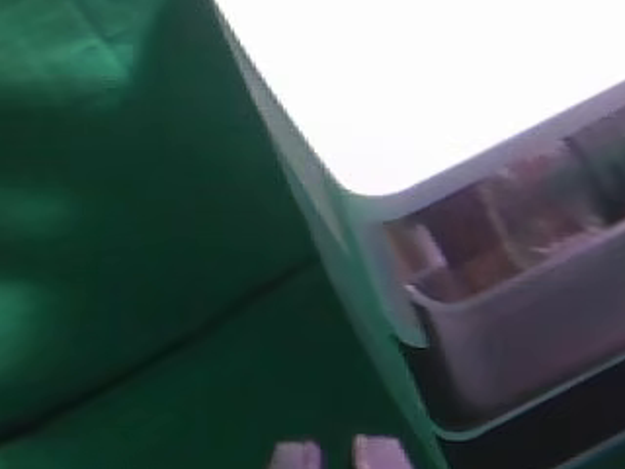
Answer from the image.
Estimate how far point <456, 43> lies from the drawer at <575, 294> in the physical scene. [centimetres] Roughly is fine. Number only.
14
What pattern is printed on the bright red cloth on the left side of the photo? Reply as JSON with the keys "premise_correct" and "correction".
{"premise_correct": false, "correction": "The material on the left side is green, not bright red."}
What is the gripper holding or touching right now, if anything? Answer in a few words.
Nothing that can be seen.
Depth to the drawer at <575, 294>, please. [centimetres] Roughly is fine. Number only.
46
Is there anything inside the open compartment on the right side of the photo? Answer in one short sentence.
Yes, there are some items inside it.
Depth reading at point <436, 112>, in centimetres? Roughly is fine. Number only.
38
